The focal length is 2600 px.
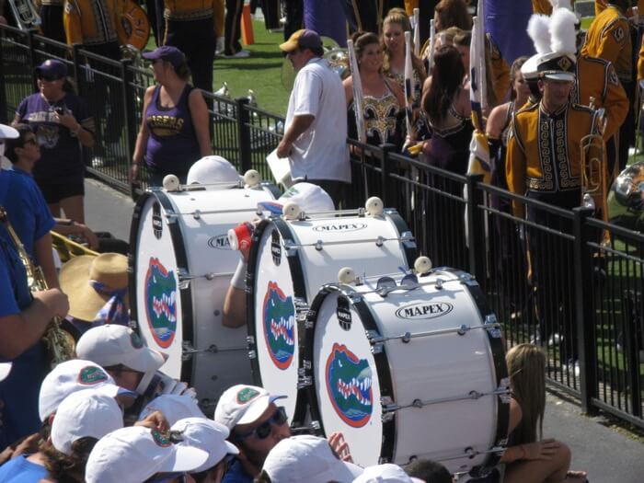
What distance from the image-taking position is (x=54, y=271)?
42.9 ft

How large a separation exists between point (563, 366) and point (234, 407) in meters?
4.82

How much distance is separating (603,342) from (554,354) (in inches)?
18.6

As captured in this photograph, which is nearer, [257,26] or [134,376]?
[134,376]

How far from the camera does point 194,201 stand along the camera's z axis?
14.6m

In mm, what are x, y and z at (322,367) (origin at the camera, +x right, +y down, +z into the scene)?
(2, 583, 12031)

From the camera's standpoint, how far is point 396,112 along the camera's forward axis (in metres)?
19.4

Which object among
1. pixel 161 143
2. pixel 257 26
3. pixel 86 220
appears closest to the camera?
pixel 161 143

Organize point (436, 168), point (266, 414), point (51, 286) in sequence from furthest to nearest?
point (436, 168) > point (51, 286) > point (266, 414)

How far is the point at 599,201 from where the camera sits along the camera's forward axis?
1609cm

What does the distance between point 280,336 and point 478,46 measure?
4.88 meters

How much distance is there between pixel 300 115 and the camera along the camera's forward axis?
17.6 metres

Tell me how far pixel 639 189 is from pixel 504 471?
6546mm

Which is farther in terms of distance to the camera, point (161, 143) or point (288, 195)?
point (161, 143)

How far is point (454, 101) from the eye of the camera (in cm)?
1803

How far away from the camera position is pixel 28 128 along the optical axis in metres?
16.5

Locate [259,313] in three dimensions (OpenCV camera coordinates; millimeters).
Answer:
(-328, 379, 13711)

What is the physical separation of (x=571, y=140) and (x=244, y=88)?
18.0 m

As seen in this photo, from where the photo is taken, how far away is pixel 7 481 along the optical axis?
8594mm

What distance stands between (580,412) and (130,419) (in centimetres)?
463

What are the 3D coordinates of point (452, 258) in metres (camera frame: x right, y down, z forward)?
(0.82, 0.10, 16.30)

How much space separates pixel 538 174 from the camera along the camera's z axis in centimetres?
1628

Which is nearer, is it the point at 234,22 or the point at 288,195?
the point at 288,195
